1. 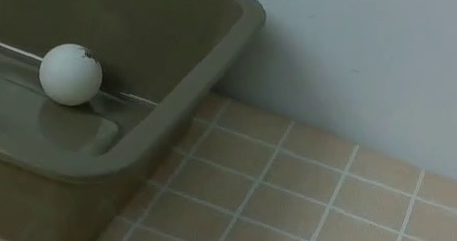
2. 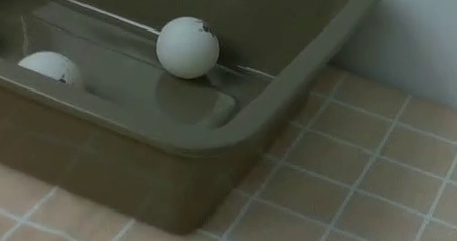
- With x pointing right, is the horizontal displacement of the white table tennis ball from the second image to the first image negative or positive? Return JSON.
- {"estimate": "negative"}
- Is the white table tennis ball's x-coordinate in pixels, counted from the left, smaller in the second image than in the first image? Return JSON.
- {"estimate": "no"}
